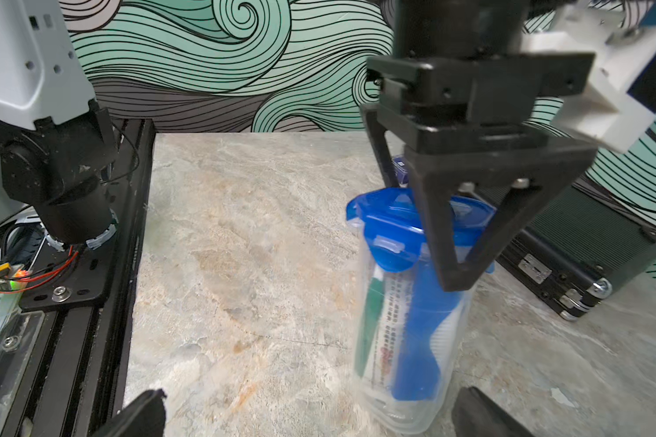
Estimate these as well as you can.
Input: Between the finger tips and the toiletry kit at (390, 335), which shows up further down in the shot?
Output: the finger tips
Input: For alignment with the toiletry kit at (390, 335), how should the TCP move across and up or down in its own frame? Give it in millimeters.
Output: right: 51 / down: 43
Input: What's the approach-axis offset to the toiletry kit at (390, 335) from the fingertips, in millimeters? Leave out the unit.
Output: 74
